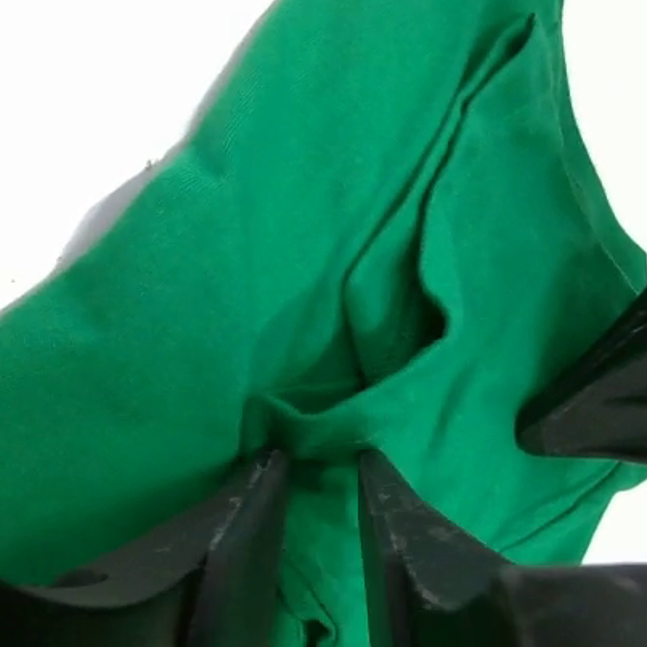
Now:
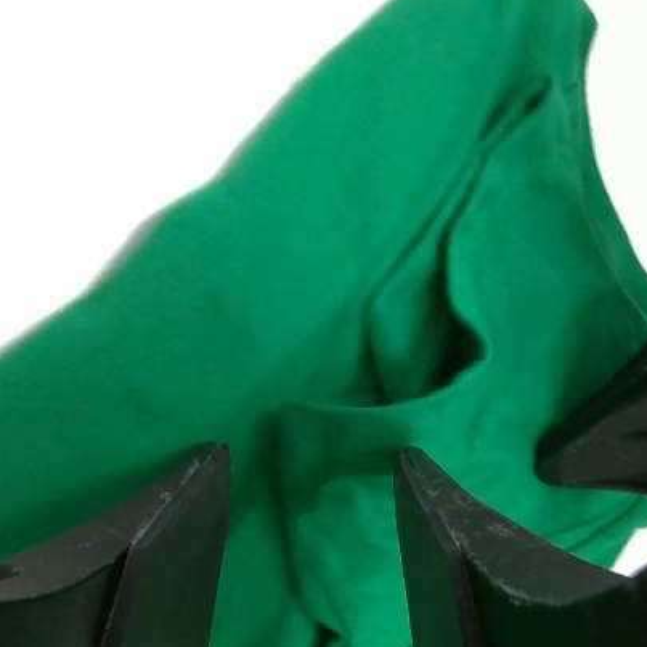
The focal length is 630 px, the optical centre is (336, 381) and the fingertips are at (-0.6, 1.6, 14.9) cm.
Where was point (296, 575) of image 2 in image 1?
[279, 569]
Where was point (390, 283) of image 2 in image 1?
[369, 252]
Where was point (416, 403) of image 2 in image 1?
[388, 383]
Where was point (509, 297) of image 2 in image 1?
[492, 260]
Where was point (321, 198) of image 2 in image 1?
[295, 164]
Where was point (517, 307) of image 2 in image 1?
[504, 269]
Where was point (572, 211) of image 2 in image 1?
[554, 163]
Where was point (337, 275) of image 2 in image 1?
[312, 247]
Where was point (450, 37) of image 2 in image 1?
out of view
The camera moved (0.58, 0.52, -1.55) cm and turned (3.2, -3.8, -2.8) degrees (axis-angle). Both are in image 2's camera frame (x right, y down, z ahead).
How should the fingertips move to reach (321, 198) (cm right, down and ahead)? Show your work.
Same point in image 1: (295, 164)
Lens distortion: small
Corrected for the turn = (295, 164) rotated by (-3.2, 3.8, 2.8) degrees = (347, 202)
Shift in x = 347 - 321 = 26 px
Pixels from centre = 347 - 336 = 11 px
Depth = (focal length * move right - pixels from centre * move ahead) / shift = (630 * 0.58 - 11 * (-1.55)) / 26 = (365.4 - (-17.05)) / 26 = 382.45 / 26 = 14.7 cm
Right of the camera = (x - centre x) * depth / focal length = (321 - 336) * 14.7 / 630 = -0.3 cm
Down from the camera = (y - centre y) * depth / focal length = (198 - 381) * 14.7 / 630 = -4.3 cm
Offset = (right, down, depth) - fingertips = (-0.3, -4.3, 14.7) - (-0.6, 1.6, 14.9) = (0.3, -5.9, -0.2) cm
Would the fingertips close on that exact spot? no
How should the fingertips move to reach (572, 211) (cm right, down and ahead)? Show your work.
Same point in image 1: (554, 163)
Lens distortion: small
Corrected for the turn = (554, 163) rotated by (-3.2, 3.8, 2.8) degrees = (607, 209)
Shift in x = 607 - 572 = 35 px
Pixels from centre = 607 - 336 = 271 px
Depth = (focal length * move right - pixels from centre * move ahead) / shift = (630 * 0.58 - 271 * (-1.55)) / 35 = (365.4 - (-420.05)) / 35 = 785.45 / 35 = 22.4 cm
Right of the camera = (x - centre x) * depth / focal length = (572 - 336) * 22.4 / 630 = 8.4 cm
Down from the camera = (y - centre y) * depth / focal length = (211 - 381) * 22.4 / 630 = -6.0 cm
Offset = (right, down, depth) - fingertips = (8.4, -6.0, 22.4) - (-0.6, 1.6, 14.9) = (9.0, -7.6, 7.5) cm
Would the fingertips close on that exact spot? no
